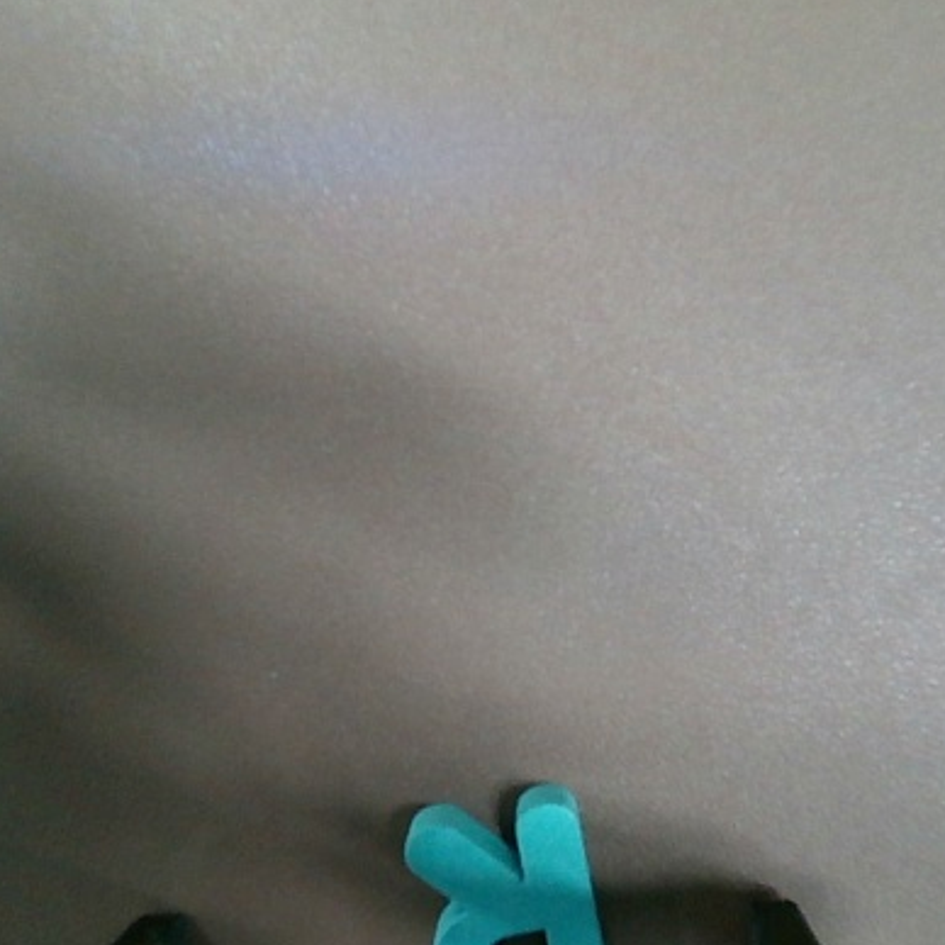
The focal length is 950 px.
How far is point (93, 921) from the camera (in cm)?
14.2
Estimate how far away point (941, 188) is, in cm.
13.6
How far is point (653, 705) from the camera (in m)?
0.142
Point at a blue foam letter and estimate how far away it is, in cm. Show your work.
Location: (532, 897)
Endpoints: (439, 927), (592, 897)
Size in pixels = sqrt((592 - 439)**2 + (927 - 897)**2) = 156 px
Actual size ~ 2.3 cm
Depth = focal length * actual size / size in pixels = 950 * 2.3 / 156 = 14.0 cm
